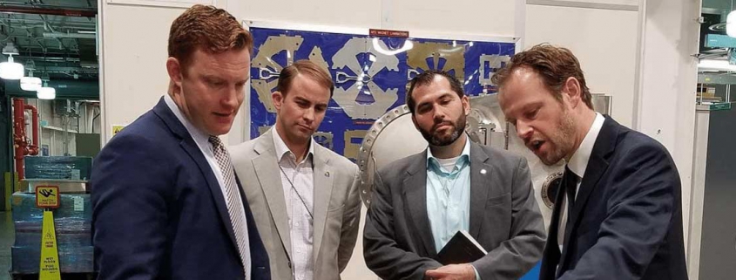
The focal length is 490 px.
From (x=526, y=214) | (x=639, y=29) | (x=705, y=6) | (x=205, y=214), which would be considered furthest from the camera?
(x=705, y=6)

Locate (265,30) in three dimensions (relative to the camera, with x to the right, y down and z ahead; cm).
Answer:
(-56, -59, 268)

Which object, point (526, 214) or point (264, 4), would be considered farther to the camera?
point (264, 4)

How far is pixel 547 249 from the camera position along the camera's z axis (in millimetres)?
1267

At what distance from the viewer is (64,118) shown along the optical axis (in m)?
14.8

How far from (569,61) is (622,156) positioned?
288 mm

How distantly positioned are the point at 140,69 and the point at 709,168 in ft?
14.3

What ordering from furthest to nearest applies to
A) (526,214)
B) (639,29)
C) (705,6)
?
(705,6) > (639,29) > (526,214)

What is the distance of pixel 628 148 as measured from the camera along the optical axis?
3.39ft

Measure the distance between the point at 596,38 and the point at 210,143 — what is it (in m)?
2.72

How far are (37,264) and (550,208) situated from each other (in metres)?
3.38

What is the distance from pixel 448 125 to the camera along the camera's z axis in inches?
62.4

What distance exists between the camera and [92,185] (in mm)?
883

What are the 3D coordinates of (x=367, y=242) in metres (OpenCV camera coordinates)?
(0.00, 0.33, 1.59)

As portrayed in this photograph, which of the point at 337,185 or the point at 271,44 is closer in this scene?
the point at 337,185

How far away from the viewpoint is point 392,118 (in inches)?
83.5

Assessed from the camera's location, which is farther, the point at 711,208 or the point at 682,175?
the point at 711,208

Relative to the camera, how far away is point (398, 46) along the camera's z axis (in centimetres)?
286

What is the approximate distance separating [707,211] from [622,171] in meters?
4.01

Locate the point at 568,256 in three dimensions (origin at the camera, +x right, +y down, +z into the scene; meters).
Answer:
(0.46, 0.26, 1.13)

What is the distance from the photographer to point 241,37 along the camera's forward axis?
1.02 meters

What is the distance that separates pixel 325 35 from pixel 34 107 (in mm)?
11961

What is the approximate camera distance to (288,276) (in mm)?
1539
